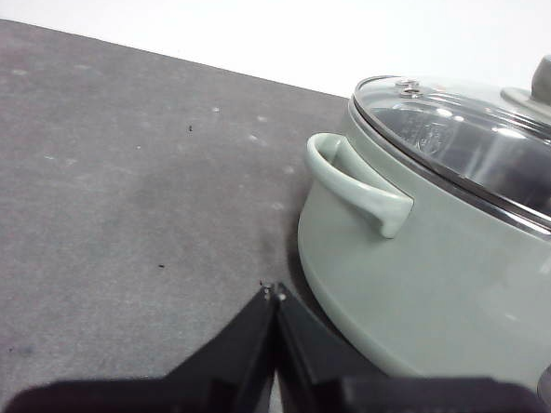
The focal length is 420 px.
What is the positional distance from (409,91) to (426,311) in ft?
0.603

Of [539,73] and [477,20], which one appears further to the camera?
[477,20]

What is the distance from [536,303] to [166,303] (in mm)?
206

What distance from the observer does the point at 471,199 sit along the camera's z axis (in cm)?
20.1

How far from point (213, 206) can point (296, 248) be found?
0.085 m

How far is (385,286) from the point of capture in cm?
23.8

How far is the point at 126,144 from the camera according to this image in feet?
1.411

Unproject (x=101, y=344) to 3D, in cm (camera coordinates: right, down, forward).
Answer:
(-9.7, 7.7, 23.5)

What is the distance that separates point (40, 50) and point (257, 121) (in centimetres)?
32.0

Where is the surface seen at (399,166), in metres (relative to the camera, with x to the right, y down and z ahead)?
(0.066, -0.022, 0.226)

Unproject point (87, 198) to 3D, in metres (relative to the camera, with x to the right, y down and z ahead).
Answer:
(-0.151, -0.006, 0.342)

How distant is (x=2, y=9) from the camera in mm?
670

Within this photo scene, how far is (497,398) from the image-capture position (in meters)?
0.054

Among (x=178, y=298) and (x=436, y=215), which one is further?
(x=178, y=298)

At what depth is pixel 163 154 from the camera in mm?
432

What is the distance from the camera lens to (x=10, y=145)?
377 mm

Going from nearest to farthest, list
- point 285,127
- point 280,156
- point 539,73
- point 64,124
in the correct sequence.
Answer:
point 539,73
point 64,124
point 280,156
point 285,127

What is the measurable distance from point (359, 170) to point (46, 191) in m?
0.247

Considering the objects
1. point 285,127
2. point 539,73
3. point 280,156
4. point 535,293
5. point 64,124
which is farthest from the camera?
point 285,127

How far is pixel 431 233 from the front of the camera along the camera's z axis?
0.704ft

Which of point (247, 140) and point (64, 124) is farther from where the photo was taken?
point (247, 140)

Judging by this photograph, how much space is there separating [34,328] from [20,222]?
9.8cm

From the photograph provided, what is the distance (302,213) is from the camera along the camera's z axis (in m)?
0.331
